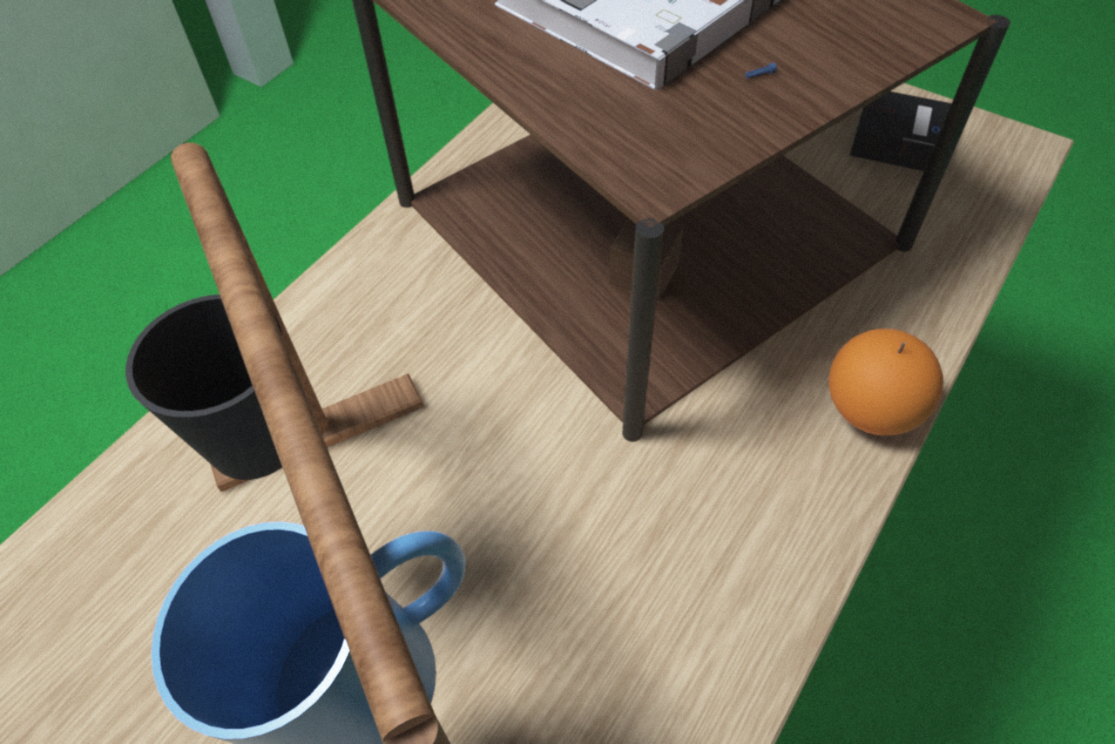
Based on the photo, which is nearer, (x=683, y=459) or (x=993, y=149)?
(x=683, y=459)

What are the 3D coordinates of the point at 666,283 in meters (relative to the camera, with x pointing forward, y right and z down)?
(0.728, 0.092, -0.074)

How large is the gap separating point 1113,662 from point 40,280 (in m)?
1.86

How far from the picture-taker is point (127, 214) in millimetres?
1719

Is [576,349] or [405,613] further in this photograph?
[576,349]

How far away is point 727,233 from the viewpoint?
767 mm

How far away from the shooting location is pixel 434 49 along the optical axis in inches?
23.13

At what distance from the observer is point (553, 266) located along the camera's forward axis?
74.9 cm

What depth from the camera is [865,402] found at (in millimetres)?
605

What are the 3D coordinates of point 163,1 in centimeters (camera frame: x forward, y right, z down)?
(165.4, -75.4, -70.9)

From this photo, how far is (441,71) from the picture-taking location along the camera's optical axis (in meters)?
1.97

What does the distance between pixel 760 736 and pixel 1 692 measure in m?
0.48

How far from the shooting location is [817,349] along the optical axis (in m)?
0.70

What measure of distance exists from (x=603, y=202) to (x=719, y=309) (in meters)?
0.16

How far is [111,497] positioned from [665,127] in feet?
1.55

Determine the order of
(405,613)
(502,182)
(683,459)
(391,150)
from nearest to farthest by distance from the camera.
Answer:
(405,613), (683,459), (391,150), (502,182)

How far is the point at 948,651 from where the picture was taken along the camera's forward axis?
117.6cm
